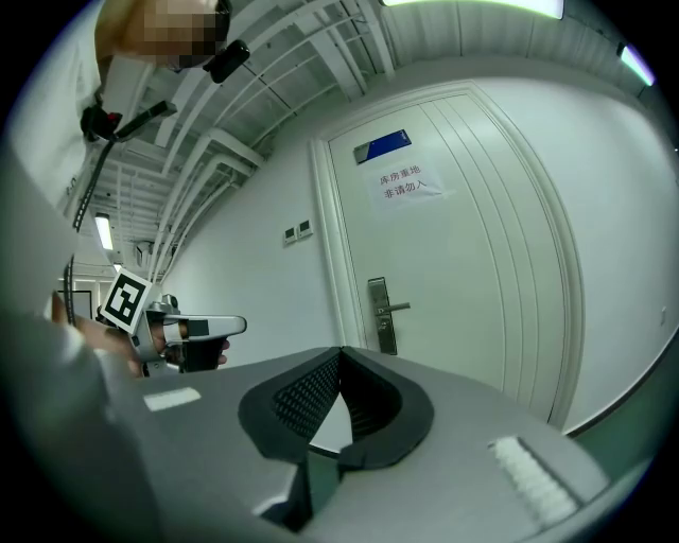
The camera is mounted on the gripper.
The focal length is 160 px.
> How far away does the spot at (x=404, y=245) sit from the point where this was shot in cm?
roughly 61.0 centimetres
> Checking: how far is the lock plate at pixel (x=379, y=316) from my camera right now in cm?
roughly 64.4 centimetres
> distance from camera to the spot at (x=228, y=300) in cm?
roughly 117.2 centimetres
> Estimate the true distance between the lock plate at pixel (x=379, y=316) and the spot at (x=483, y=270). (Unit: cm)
roughly 43.8 centimetres
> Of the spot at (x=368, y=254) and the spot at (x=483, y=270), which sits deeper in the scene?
the spot at (x=368, y=254)
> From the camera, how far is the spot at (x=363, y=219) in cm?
roughly 69.3 centimetres
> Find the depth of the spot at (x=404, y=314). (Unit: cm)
roughly 60.1 centimetres
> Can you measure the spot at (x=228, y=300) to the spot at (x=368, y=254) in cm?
roughly 121.6 centimetres
